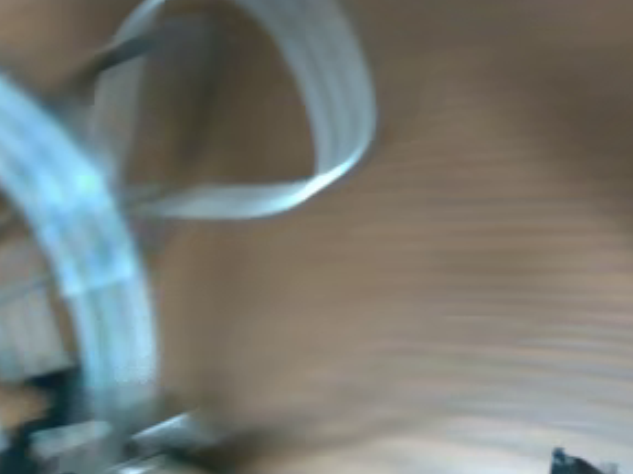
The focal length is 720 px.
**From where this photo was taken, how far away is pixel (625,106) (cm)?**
Maybe 19.8 centimeters.

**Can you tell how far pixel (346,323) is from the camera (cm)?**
Looks like 23.6 centimeters.

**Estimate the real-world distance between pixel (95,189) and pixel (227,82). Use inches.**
Best guess: 3.2 inches.

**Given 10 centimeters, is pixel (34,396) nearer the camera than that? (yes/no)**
No

